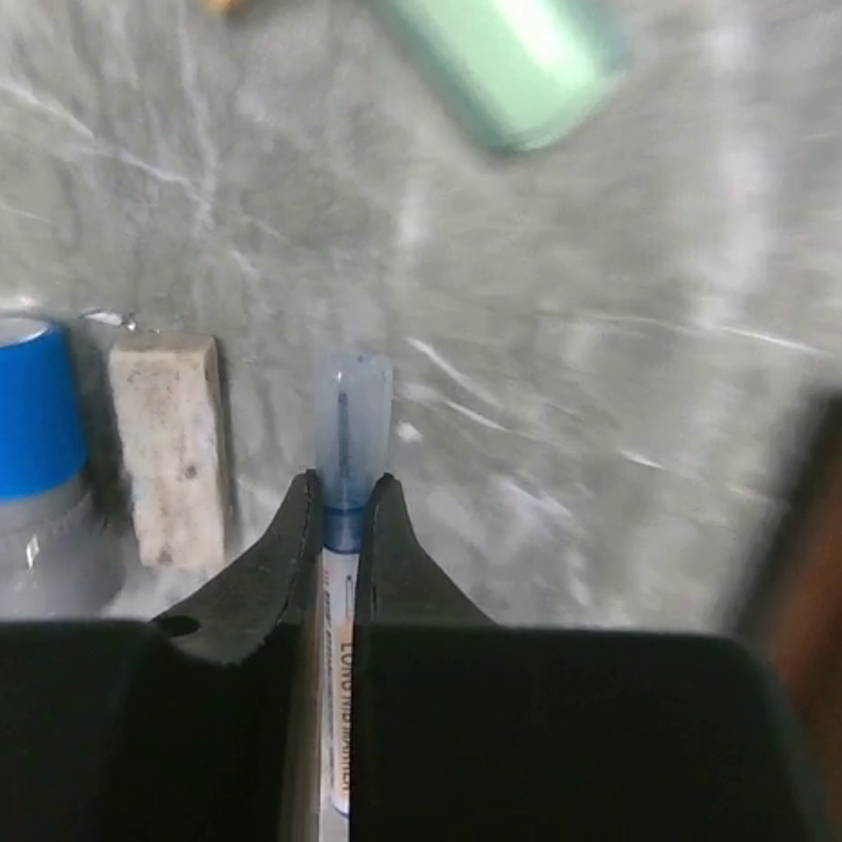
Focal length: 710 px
Estimate depth: the tan eraser @ (x=165, y=375). Give it in centimeters.
=> 14.5 centimeters.
Tell me the width of the tan eraser @ (x=165, y=375) in the real world. Give it in centimeters.
=> 2.1 centimeters.
